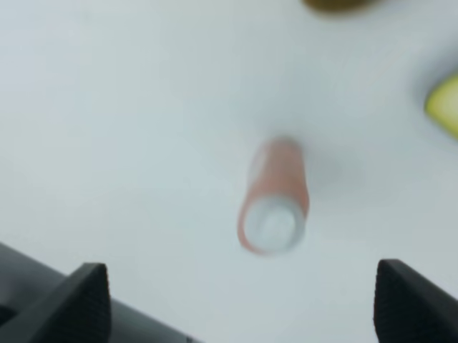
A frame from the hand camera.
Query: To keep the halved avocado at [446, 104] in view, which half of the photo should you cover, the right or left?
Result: Left.
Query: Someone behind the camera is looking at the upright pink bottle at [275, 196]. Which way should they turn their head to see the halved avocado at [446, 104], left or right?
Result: Right.
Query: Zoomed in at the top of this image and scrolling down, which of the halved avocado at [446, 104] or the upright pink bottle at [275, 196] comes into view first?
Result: The halved avocado.
